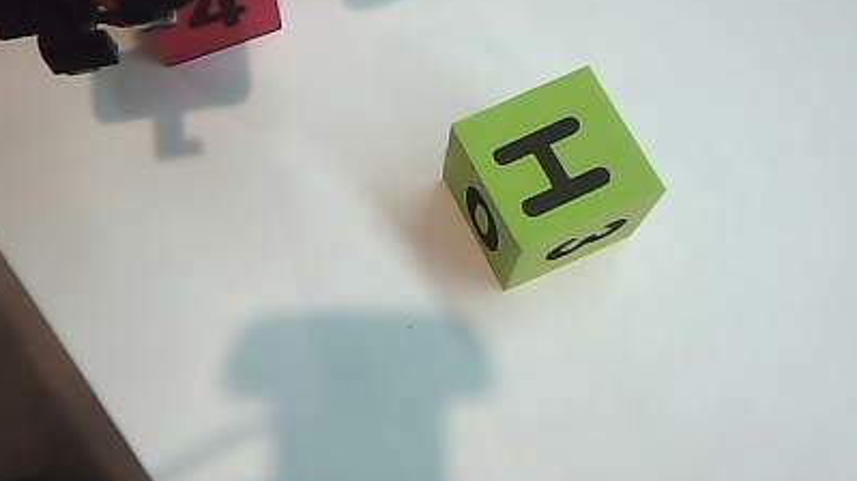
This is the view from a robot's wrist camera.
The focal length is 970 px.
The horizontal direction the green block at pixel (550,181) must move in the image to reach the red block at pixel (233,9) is left.
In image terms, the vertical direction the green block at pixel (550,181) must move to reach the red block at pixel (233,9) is up.
